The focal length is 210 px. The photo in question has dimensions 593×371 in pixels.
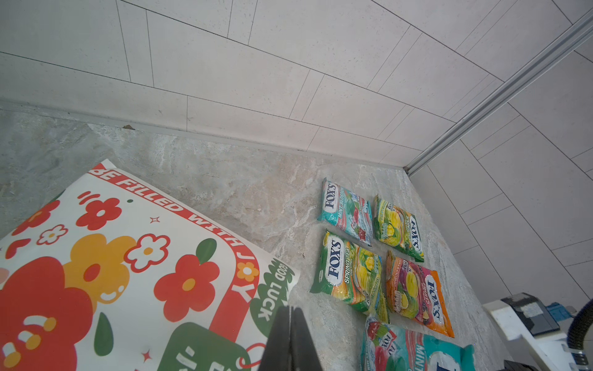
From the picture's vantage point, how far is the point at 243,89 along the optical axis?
440 mm

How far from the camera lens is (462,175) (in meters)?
0.669

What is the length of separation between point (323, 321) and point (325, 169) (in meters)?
0.362

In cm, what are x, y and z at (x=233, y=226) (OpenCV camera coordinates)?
(-10.3, 5.2, 39.7)

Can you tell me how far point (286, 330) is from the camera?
71 mm

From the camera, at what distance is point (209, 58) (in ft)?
1.245

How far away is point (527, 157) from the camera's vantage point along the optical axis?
545 mm

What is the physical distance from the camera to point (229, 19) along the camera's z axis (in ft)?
1.123

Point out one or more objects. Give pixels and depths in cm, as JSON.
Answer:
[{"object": "white paper bag", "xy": [128, 257], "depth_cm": 20.1}]

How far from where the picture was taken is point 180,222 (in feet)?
0.764

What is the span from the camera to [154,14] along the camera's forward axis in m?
0.318

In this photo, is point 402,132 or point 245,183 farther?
point 402,132

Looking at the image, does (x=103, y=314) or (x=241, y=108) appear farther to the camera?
(x=241, y=108)

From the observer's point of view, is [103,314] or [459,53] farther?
[459,53]

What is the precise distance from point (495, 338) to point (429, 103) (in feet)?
1.934

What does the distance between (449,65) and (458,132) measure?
0.864 feet

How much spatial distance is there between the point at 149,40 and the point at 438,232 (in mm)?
855

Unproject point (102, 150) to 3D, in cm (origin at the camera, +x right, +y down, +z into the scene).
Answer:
(-33.2, -8.1, 37.3)
